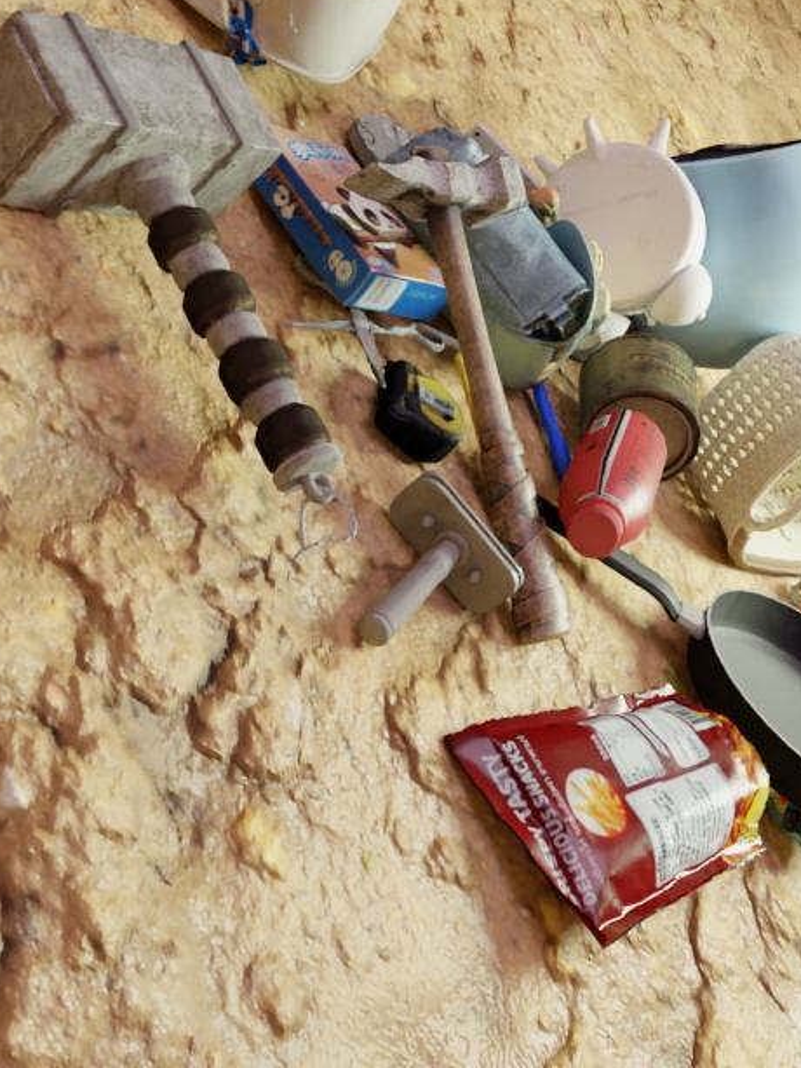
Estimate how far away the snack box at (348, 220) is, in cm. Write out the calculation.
Edges: (285, 139), (431, 320)
Real size across the line of sight ≈ 15.3 cm
Size in pixels = sqrt((431 - 285)^2 + (320 - 139)^2) = 233 px
Focal length ≈ 1600 px
Distance from the camera = focal length * real size / size in pixels = 1600 * 15.3 / 233 = 105.1 cm
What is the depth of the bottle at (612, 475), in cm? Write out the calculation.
Edges: (637, 411), (588, 558)
Real size across the line of sight ≈ 10.3 cm
Size in pixels = sqrt((637 - 588)^2 + (558 - 411)^2) = 155 px
Distance from the camera = focal length * real size / size in pixels = 1600 * 10.3 / 155 = 106.3 cm
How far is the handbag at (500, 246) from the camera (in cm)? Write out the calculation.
Edges: (396, 128), (535, 386)
Real size across the line of sight ≈ 20.6 cm
Size in pixels = sqrt((535 - 396)^2 + (386 - 128)^2) = 293 px
Distance from the camera = focal length * real size / size in pixels = 1600 * 20.6 / 293 = 112.5 cm
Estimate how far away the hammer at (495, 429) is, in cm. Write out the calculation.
Edges: (507, 156), (520, 640)
Real size across the line of sight ≈ 30.1 cm
Size in pixels = sqrt((520 - 507)^2 + (640 - 156)^2) = 484 px
Distance from the camera = focal length * real size / size in pixels = 1600 * 30.1 / 484 = 99.5 cm
